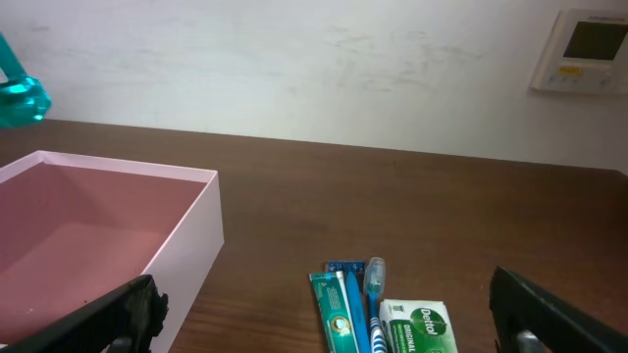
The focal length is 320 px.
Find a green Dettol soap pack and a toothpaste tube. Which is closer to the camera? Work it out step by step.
Green Dettol soap pack: pixel (415, 319), depth ≈ 25.1 cm
Toothpaste tube: pixel (328, 282), depth ≈ 30.6 cm
Depths: 25.1 < 30.6
Closer to the camera: green Dettol soap pack
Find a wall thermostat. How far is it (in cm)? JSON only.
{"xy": [583, 64], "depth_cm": 53.4}
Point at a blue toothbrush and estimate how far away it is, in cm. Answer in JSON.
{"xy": [376, 270], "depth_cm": 30.6}
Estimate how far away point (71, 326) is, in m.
0.064
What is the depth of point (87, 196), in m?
0.346
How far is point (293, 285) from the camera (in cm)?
31.3
